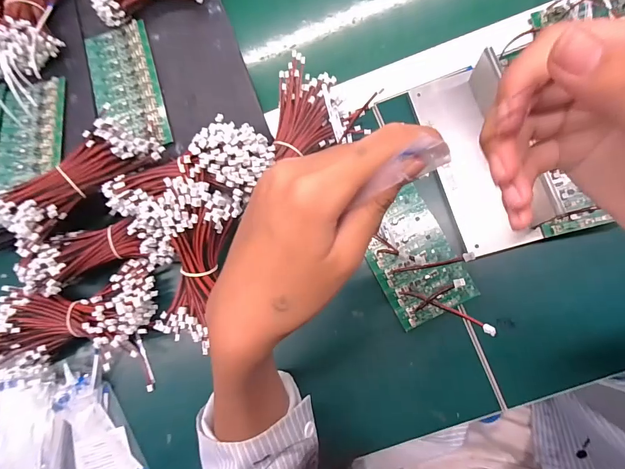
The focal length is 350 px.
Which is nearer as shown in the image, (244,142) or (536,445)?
(244,142)

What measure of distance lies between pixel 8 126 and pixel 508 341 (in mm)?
635

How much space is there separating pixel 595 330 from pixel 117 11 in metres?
0.642

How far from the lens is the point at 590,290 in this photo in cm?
31.8

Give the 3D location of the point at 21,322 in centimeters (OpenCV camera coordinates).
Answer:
(-29.9, 9.0, 35.9)

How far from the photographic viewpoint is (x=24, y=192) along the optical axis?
340mm

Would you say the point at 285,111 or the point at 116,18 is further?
the point at 116,18

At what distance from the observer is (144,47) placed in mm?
456

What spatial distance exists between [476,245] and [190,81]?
0.391 meters

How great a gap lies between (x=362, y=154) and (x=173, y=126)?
0.356m

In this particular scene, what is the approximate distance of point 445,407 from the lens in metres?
0.339

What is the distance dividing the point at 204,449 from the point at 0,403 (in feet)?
0.874

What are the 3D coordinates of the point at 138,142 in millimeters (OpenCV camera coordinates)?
(-187, -99, 377)

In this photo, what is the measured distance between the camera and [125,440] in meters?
0.369

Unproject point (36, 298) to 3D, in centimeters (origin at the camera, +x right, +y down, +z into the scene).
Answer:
(-28.5, 6.6, 36.2)

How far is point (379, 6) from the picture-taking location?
0.827 m

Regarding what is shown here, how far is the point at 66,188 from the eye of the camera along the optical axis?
36.4 cm

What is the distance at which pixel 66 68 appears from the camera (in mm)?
459

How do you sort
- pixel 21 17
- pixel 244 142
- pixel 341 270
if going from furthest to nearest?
pixel 21 17, pixel 244 142, pixel 341 270

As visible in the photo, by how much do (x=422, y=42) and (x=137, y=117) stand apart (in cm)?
36.7

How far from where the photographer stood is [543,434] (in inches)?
16.30

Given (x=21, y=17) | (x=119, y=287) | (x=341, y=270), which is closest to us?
(x=341, y=270)

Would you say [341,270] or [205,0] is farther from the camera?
[205,0]
